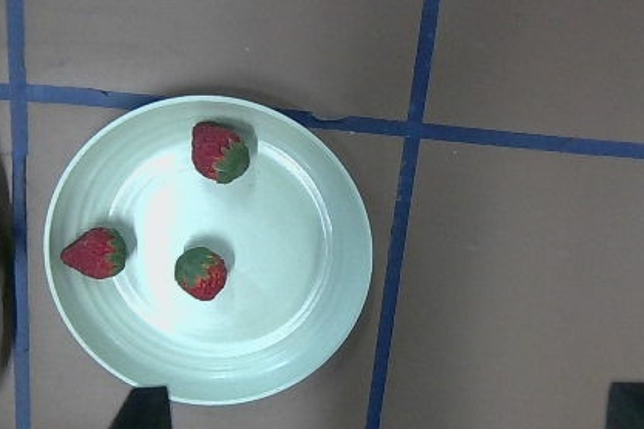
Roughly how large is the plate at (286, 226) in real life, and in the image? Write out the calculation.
Real size ≈ 19.5 cm
Edge pixels: (44, 249), (371, 249)
Size in pixels = 371 - 44 = 327 px
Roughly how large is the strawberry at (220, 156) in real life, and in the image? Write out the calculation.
Real size ≈ 3.3 cm
Edge pixels: (220, 125), (220, 182)
Size in pixels = 182 - 125 = 57 px
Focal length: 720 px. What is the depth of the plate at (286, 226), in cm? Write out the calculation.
Depth = focal length · real size / size in pixels = 720 · 19.5 / 327 = 42.9 cm
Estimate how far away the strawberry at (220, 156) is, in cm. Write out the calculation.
Depth = focal length · real size / size in pixels = 720 · 3.3 / 57 = 41.7 cm
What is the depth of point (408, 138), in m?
0.450
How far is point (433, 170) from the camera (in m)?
0.457
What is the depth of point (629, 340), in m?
0.499
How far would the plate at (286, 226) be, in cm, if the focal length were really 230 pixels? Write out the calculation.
Depth = focal length · real size / size in pixels = 230 · 19.5 / 327 = 13.7 cm
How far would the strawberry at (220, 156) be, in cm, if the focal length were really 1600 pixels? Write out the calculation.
Depth = focal length · real size / size in pixels = 1600 · 3.3 / 57 = 92.6 cm
